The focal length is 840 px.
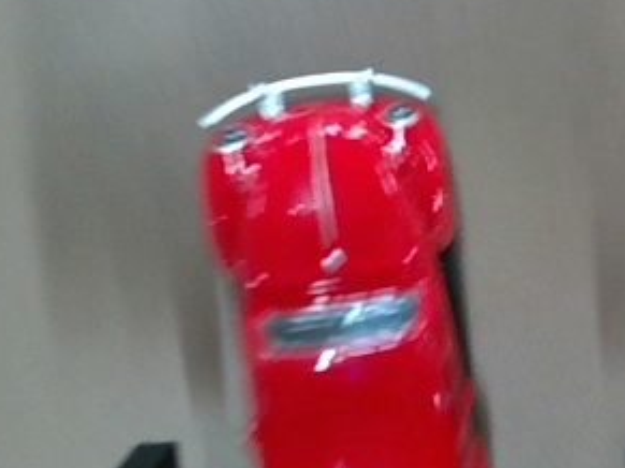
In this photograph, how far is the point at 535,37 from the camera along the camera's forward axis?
16.6 cm

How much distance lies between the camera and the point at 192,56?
170 millimetres

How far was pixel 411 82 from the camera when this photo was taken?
16.8 cm

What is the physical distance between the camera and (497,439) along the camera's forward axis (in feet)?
0.587

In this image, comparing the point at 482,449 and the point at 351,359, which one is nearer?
the point at 351,359

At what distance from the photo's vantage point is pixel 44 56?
0.172 m

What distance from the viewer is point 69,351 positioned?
0.181 m

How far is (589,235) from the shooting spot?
0.561ft

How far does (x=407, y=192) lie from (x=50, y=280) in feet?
0.246

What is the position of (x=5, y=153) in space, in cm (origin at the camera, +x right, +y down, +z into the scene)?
(-5.9, -1.6, 17.5)

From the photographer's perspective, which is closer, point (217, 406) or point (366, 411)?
point (366, 411)

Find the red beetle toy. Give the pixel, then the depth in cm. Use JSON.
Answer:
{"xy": [349, 355], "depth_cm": 15.4}

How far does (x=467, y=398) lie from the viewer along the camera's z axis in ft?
0.559

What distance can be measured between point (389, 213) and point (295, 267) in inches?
0.76

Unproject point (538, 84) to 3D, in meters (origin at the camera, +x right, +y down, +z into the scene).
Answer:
(0.047, -0.031, 0.167)

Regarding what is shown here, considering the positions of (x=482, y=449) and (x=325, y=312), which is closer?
(x=325, y=312)

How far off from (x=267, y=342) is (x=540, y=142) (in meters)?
0.068

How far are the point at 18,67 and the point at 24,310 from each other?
0.158 ft
